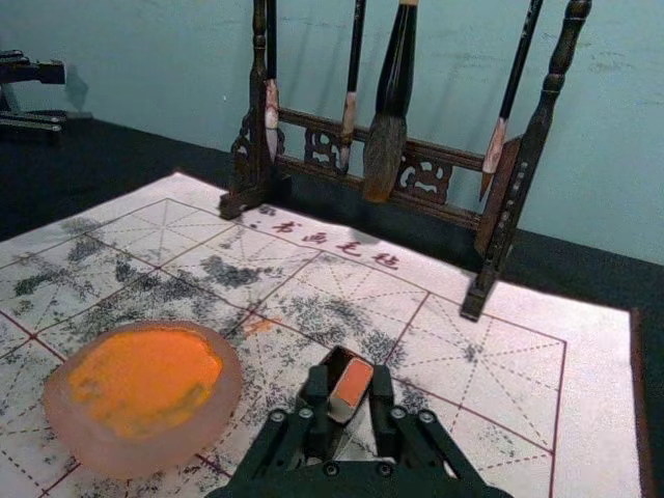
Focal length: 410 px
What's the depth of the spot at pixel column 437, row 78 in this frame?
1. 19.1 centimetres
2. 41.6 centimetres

2

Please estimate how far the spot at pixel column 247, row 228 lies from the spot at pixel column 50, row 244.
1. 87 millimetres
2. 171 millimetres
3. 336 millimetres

2

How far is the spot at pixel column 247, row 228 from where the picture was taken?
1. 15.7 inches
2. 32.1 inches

1

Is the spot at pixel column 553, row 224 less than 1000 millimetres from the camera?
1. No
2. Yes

2

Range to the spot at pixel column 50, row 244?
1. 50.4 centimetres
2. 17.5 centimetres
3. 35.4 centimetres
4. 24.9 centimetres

3

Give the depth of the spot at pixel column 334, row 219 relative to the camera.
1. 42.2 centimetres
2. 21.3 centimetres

1

